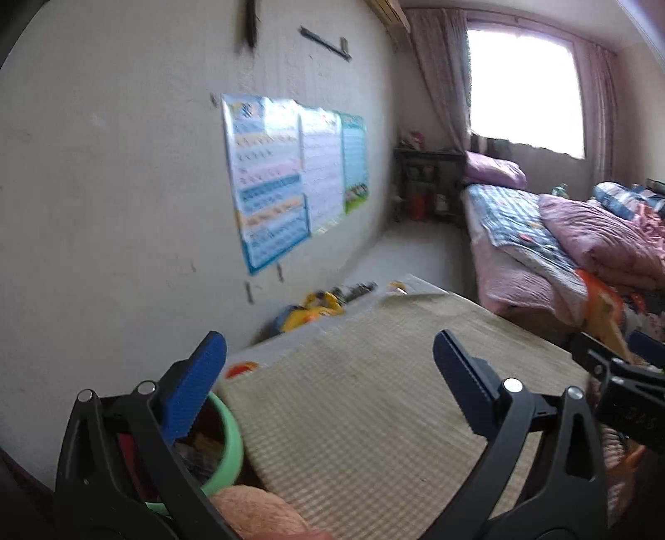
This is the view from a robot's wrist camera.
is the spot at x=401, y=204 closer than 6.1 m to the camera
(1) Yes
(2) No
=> (1)
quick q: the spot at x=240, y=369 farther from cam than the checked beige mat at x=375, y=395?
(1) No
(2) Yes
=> (2)
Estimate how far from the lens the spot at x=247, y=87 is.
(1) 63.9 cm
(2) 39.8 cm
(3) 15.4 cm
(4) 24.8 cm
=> (1)
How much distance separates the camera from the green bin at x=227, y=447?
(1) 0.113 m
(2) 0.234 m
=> (2)
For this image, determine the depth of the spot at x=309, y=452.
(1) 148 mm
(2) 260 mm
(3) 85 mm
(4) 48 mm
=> (2)
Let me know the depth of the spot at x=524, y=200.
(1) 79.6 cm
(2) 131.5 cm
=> (2)
